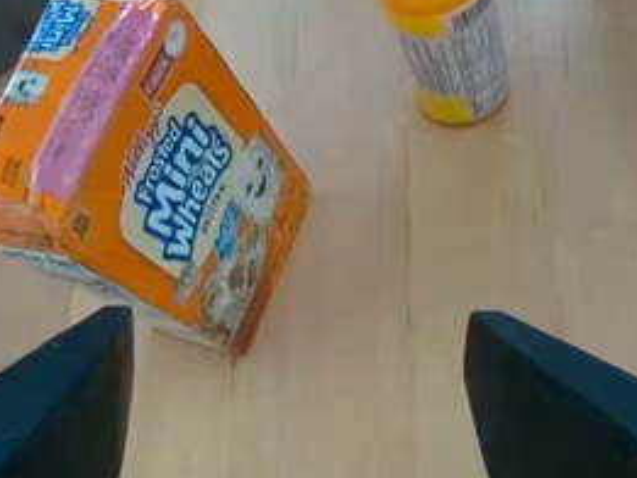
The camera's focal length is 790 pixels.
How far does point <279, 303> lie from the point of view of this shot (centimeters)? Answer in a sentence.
It's roughly 29.4 cm from the lens.
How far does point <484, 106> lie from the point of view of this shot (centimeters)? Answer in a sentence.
It's roughly 28.9 cm from the lens.
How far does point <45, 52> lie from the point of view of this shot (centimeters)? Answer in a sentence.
It's roughly 20.2 cm from the lens.
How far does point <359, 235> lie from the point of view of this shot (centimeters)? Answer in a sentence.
It's roughly 29.5 cm from the lens.
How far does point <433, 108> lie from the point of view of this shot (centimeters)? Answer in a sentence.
It's roughly 29.1 cm from the lens.
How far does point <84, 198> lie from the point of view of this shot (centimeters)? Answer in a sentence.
It's roughly 19.1 cm from the lens.
